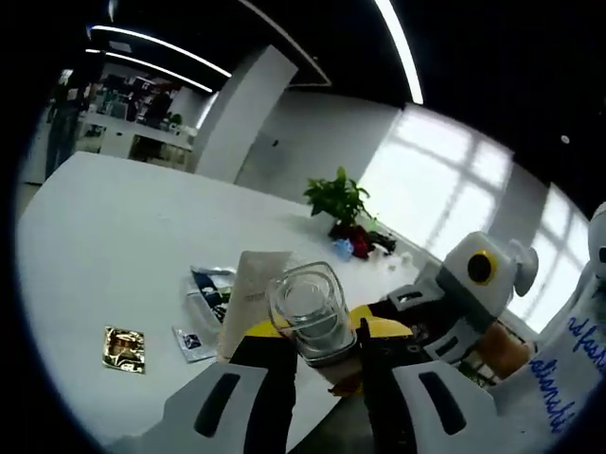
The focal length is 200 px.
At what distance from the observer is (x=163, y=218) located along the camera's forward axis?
0.417 m

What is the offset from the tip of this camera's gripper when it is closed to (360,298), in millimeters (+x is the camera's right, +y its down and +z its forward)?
(121, 157, 484)

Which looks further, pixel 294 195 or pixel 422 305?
pixel 294 195

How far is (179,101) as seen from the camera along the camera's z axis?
3.117 m

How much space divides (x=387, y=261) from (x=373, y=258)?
0.193 metres

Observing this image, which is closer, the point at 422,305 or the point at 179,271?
the point at 422,305

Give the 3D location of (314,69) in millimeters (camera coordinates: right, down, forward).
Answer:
(-129, -2618, 2415)

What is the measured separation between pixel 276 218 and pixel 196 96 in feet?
16.526

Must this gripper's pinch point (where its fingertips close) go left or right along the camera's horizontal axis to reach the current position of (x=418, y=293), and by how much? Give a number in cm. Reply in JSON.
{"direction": "right", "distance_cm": 8.7}

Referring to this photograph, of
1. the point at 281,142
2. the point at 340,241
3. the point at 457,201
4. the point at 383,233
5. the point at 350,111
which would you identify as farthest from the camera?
the point at 281,142

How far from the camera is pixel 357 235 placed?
1.079m

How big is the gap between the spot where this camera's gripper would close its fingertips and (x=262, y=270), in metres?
0.070

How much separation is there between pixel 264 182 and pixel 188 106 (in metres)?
3.353

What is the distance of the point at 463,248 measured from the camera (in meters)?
0.137

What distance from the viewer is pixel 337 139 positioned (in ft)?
8.468

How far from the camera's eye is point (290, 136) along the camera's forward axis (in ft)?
9.500

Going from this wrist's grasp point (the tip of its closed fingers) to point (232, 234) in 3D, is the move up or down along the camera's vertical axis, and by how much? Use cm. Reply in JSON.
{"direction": "up", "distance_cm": 4.8}

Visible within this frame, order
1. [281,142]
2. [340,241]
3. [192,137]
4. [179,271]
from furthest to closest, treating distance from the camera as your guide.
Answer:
[192,137], [281,142], [340,241], [179,271]

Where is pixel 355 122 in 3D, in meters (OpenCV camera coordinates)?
(0.456, -1.549, 2.476)

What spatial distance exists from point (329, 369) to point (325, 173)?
2713mm

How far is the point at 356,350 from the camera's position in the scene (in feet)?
0.286

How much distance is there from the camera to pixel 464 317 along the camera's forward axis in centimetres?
12.7

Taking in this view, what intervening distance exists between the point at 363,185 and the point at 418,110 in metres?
1.363

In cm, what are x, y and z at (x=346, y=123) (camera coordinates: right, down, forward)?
(32.9, -155.9, 253.3)

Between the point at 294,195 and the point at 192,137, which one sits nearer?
the point at 294,195

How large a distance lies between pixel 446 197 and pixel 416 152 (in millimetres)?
666

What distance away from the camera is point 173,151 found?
2414 millimetres
